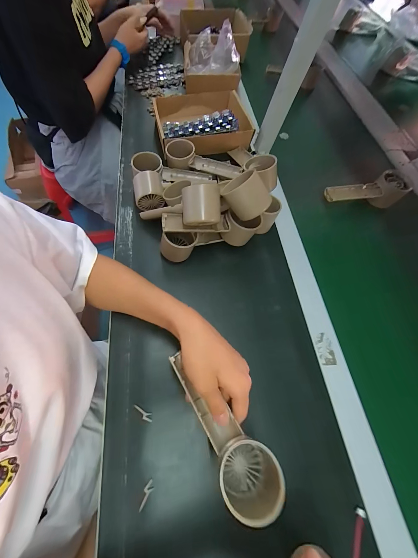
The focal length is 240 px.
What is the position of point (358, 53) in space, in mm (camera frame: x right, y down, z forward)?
(643, -996, 998)

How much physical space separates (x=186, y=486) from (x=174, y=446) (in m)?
0.042

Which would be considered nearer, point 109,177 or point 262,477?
point 262,477

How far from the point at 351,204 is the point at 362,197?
1.55 inches

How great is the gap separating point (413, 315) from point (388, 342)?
3.44 inches

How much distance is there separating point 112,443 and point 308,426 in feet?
0.875

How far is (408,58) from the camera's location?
2.477 feet

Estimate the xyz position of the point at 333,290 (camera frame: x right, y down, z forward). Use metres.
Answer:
(0.331, 0.021, 0.699)

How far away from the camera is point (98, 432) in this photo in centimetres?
36.0

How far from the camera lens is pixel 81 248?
1.072ft

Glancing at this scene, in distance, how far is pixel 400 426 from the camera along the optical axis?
2.022 ft

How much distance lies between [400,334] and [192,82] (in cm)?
83.6

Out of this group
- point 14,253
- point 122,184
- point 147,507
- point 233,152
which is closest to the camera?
point 14,253

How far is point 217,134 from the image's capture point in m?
0.464

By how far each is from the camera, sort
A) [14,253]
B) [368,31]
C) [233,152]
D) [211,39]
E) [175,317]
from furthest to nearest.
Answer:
1. [368,31]
2. [211,39]
3. [233,152]
4. [175,317]
5. [14,253]

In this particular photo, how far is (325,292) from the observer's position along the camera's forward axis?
711 mm

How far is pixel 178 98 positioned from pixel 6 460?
68.4cm

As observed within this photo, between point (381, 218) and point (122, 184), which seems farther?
point (381, 218)

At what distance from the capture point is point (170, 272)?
39.8 centimetres

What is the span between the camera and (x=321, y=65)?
2.205 ft

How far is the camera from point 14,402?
0.175 m

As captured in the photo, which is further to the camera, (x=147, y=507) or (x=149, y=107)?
(x=149, y=107)

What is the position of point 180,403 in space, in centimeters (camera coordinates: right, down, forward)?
(-4.3, 16.0, 33.2)
